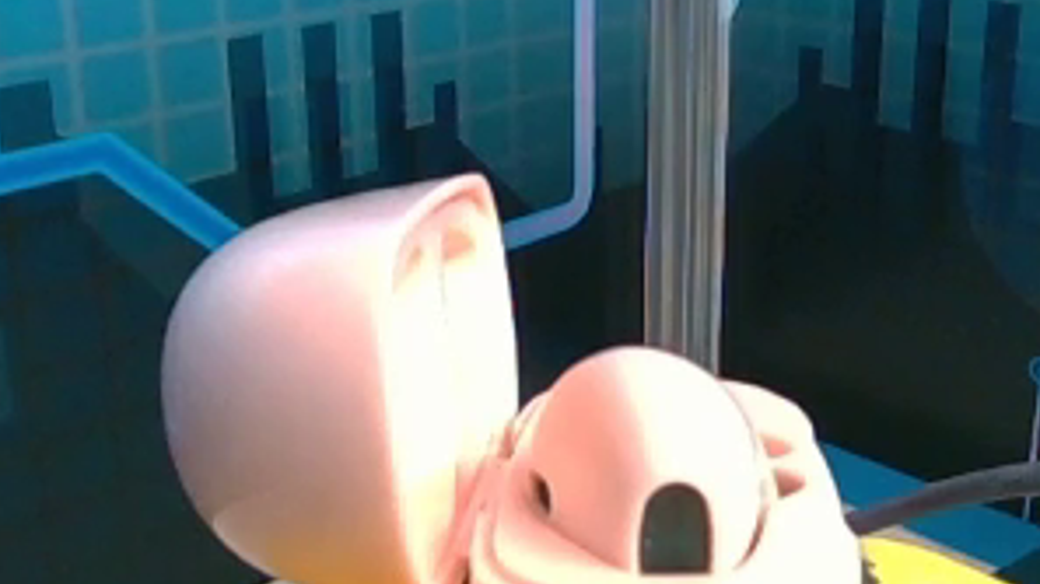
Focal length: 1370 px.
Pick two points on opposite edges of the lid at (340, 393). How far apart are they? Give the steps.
Physical size ~ 2.1 cm
Edge pixels: (162, 393), (516, 393)
Size in pixels = 516 - 162 = 354 px
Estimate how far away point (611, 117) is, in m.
0.87
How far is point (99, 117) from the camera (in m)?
0.61
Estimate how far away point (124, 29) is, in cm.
61.4
